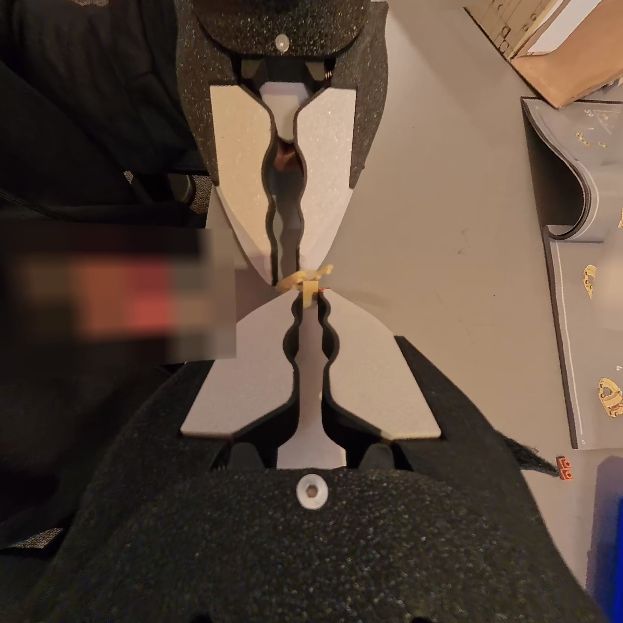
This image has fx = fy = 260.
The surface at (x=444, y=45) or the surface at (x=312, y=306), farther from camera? The surface at (x=444, y=45)
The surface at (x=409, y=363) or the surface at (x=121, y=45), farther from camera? The surface at (x=121, y=45)
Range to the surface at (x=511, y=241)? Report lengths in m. Approx. 0.241 m
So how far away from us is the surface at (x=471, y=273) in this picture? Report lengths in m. Approx. 0.233 m
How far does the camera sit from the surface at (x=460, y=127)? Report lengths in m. Approx. 0.253 m
